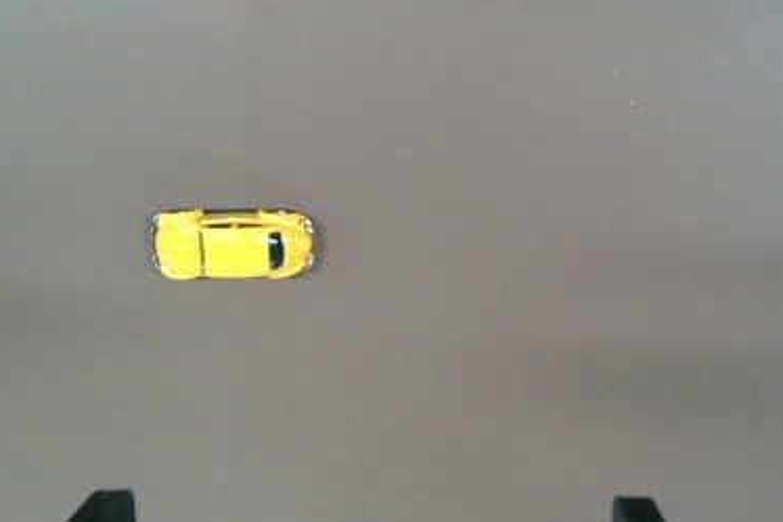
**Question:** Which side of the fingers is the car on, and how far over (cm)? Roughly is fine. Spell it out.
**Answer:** left by twelve centimetres

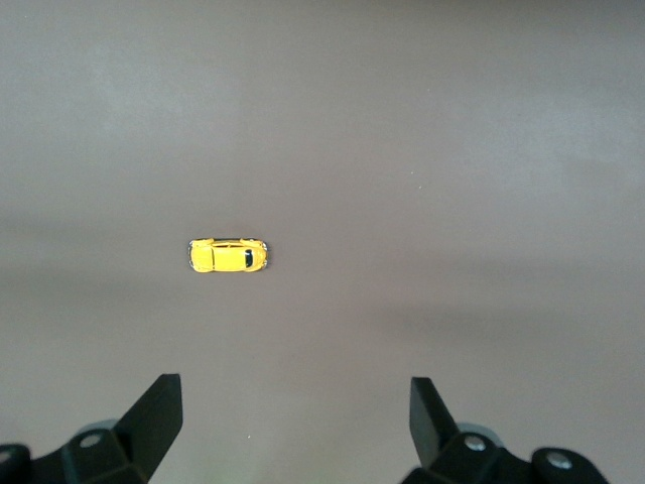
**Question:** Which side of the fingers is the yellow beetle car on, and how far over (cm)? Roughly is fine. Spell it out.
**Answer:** left by twelve centimetres

